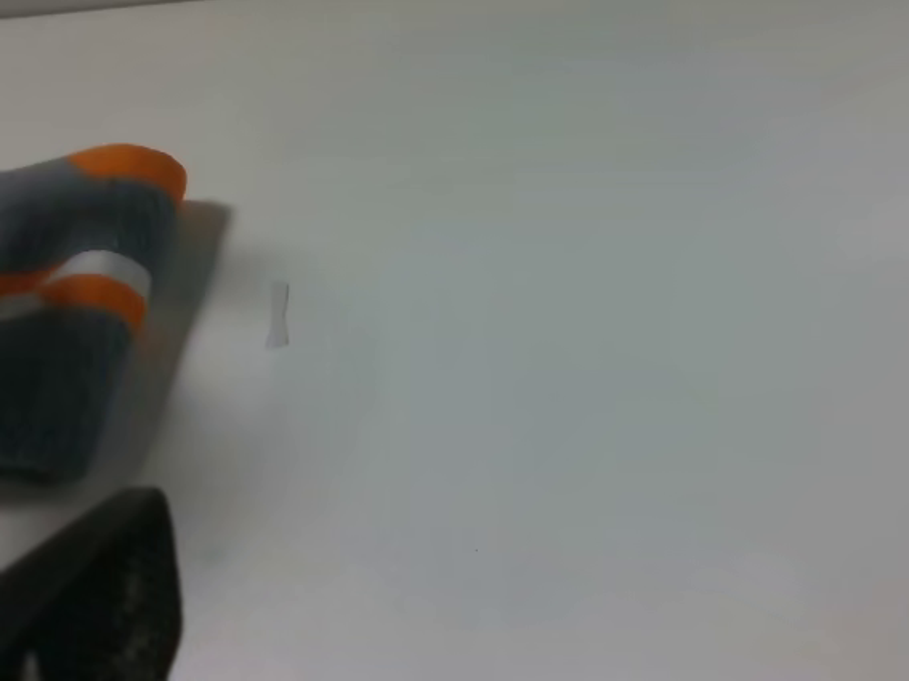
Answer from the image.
<question>How far would the fingers have to move in a straight line to touch the towel near (87, 217)?
[1] 9.7 inches
[2] 15.8 inches
[3] 25.6 inches</question>
<answer>2</answer>
